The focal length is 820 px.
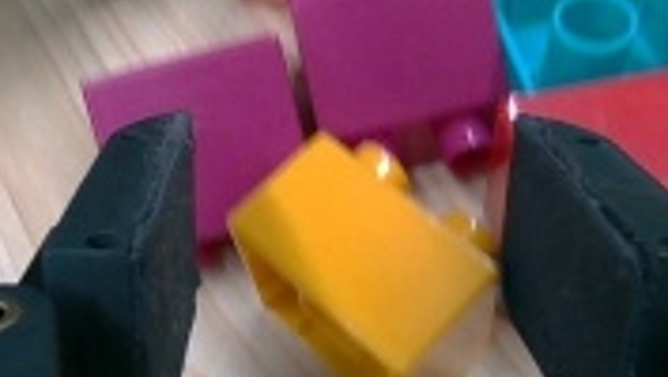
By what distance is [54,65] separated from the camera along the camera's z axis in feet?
0.554

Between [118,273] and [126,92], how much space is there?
0.205ft

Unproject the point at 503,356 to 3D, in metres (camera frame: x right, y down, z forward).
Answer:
(0.026, 0.026, 0.130)

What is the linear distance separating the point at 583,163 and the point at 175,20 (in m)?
0.110

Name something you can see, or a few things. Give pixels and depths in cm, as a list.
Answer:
- tilted yellow brick (360, 277): 10.5 cm

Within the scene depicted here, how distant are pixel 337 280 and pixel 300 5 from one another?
4.7cm

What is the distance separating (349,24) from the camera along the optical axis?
12.9cm

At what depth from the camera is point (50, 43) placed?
0.565ft

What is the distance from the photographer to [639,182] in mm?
81

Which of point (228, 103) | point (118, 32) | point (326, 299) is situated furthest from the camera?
point (118, 32)

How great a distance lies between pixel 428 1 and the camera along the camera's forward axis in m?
0.129

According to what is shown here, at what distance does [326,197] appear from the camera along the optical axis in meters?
0.110

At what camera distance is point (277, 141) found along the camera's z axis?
0.128m

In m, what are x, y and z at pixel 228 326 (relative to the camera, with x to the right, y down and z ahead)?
(-0.018, 0.023, 0.136)

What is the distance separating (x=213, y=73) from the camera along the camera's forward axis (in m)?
0.126

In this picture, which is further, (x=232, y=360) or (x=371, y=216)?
(x=232, y=360)

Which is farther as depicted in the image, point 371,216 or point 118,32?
point 118,32

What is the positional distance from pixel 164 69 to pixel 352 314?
0.165 ft
